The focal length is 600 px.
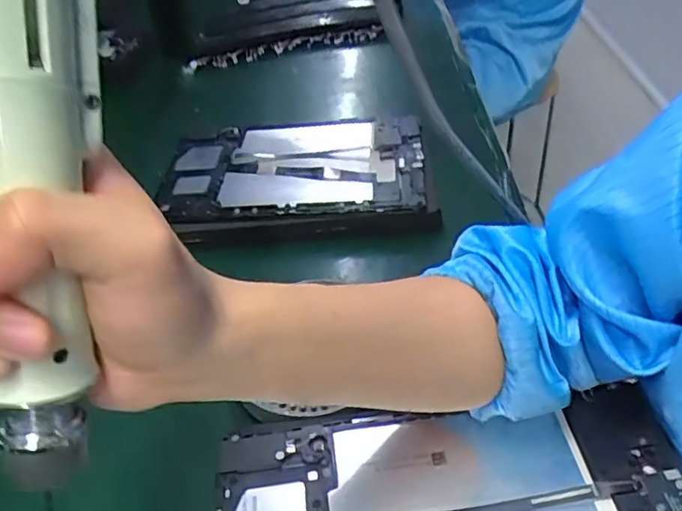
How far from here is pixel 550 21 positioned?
3.625ft

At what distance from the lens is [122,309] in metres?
0.17

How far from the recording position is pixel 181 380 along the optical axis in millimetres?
209

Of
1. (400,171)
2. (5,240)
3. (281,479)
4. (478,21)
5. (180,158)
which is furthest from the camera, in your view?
(478,21)

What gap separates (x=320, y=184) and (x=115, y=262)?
0.39m

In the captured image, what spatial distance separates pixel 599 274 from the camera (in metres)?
0.29

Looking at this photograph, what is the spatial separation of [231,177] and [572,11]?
0.87 m

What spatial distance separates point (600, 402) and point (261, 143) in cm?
38.8

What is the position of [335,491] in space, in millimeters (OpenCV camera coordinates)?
(-3, 127, 325)

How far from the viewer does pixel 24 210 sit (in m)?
0.15

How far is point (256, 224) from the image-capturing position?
1.661 ft

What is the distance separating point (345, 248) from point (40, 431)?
0.34 m

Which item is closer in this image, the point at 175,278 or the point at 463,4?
the point at 175,278

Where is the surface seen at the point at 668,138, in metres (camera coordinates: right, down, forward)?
(0.142, -0.051, 0.263)

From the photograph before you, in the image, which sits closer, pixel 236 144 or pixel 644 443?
pixel 644 443

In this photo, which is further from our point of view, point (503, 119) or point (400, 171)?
point (503, 119)

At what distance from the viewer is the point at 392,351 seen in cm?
26.4

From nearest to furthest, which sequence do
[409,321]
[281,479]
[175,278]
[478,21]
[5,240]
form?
1. [5,240]
2. [175,278]
3. [409,321]
4. [281,479]
5. [478,21]

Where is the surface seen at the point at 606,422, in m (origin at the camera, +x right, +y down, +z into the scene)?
(0.148, 0.093, 0.335)

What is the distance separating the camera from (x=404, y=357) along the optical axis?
268 mm

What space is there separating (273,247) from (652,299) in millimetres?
303

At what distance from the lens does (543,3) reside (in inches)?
43.00

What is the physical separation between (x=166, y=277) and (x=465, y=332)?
6.40 inches
